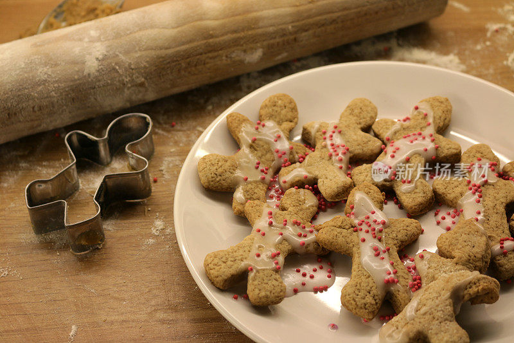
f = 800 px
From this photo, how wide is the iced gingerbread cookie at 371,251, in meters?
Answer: 0.058 m
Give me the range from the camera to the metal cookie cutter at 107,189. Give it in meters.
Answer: 0.396 m
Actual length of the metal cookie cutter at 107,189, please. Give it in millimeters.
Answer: 78 mm
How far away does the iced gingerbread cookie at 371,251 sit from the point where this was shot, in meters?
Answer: 0.352 m
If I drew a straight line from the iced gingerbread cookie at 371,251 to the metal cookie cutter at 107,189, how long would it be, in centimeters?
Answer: 13.4 cm
